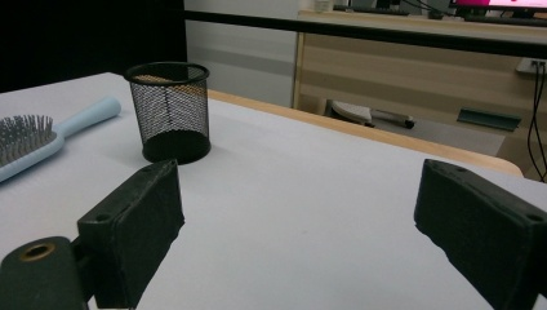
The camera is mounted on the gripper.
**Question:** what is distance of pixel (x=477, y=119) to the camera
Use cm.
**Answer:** 121.3 cm

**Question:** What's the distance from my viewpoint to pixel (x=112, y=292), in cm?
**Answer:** 6.3 cm

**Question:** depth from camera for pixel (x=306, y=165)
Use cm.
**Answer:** 33.7 cm

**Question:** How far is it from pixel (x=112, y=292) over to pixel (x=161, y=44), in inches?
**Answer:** 63.9 in

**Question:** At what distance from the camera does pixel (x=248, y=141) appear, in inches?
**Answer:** 15.2 in

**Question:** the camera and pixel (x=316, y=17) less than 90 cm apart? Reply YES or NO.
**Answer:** NO

